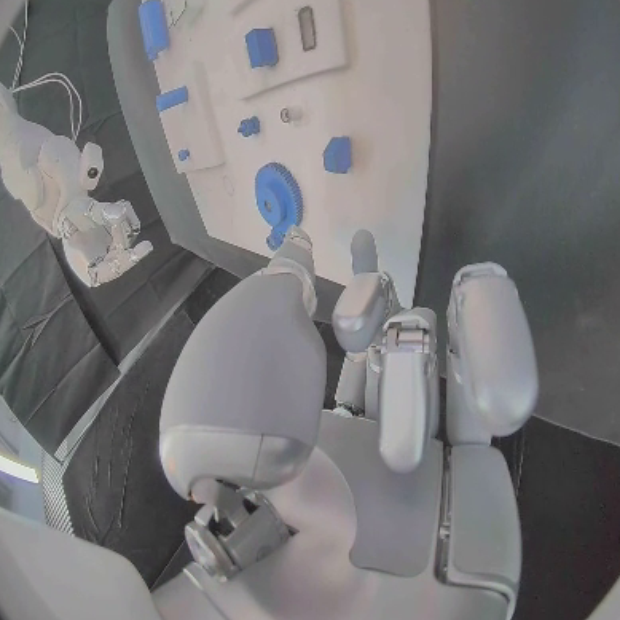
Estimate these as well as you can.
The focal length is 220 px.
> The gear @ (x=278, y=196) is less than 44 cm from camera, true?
Yes.
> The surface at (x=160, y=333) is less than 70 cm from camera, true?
No.
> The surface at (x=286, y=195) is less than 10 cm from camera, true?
No.
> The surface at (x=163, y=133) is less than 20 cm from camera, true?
No.
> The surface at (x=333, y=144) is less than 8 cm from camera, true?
No.
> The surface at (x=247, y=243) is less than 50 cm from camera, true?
Yes.
